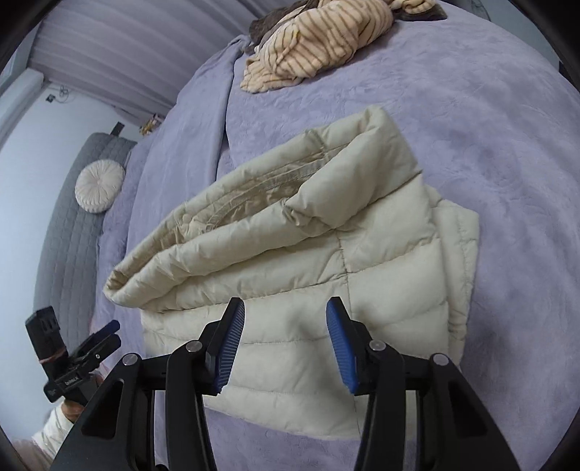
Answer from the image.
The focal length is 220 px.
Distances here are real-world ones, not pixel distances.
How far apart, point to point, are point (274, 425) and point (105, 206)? 1.420 m
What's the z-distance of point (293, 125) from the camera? 0.325 m
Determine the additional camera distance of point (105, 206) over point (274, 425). 0.851 m
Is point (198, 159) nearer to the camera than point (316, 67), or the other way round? point (316, 67)
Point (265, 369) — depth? 0.149 m
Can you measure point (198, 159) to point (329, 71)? 0.341 m
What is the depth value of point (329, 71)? 0.335 m
